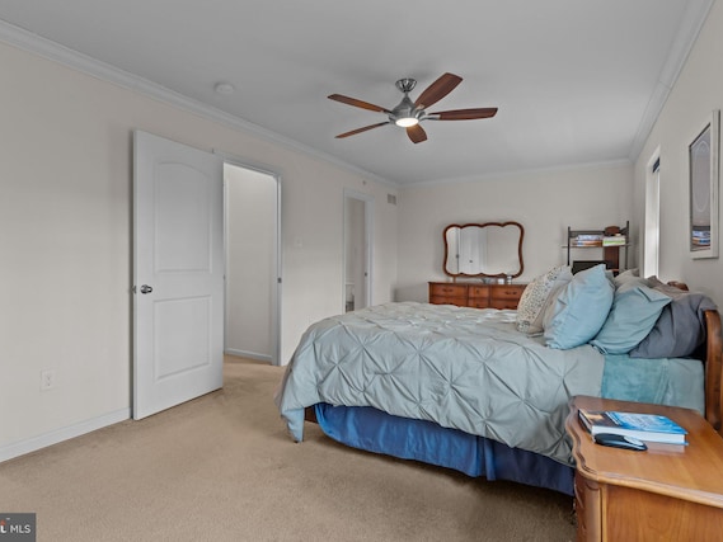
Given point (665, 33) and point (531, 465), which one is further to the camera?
point (665, 33)

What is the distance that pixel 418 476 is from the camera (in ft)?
7.25

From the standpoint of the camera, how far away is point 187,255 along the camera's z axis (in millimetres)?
3306

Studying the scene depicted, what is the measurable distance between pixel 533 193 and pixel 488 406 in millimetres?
4449

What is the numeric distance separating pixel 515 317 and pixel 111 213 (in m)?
2.95

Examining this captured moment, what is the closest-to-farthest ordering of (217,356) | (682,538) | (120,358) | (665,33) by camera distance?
(682,538) → (665,33) → (120,358) → (217,356)

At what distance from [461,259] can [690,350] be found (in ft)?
14.5

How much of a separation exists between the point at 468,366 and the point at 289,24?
2081 millimetres

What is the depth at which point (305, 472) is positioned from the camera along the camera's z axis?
223cm

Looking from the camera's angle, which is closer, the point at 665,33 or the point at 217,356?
the point at 665,33

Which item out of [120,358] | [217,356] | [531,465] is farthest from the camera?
[217,356]

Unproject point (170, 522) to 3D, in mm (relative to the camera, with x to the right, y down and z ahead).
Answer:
(-830, 1094, 1787)

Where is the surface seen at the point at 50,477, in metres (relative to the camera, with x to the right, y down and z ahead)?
(-1.62, 1.08, 2.13)

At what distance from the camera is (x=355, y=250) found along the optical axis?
6679 mm

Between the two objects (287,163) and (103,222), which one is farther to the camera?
(287,163)

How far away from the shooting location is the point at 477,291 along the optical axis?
5759mm

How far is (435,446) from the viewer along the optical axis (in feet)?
7.32

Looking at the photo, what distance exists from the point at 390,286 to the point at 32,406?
4843 millimetres

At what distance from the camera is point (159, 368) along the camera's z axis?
122 inches

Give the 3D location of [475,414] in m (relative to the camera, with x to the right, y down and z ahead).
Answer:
(0.55, 0.70, 2.02)

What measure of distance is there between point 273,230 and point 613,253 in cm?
408

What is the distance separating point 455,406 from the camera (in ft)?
6.81

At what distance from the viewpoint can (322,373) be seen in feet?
8.23
